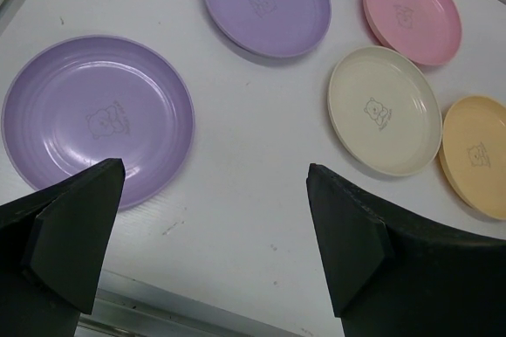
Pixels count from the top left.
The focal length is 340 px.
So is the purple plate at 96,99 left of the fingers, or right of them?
left

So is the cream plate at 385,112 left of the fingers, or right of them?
right

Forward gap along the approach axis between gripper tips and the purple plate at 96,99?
7.7 inches

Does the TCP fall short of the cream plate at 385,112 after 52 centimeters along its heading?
no

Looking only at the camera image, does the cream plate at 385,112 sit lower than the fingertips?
no

